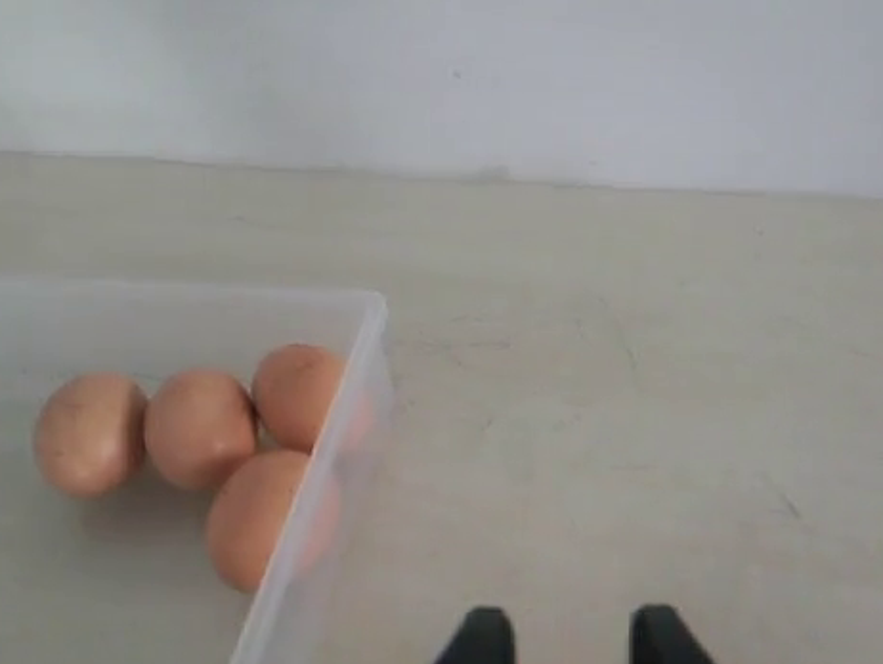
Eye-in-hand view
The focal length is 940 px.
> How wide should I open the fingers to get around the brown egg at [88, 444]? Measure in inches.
1.6 in
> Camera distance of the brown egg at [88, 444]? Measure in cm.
36.7 cm
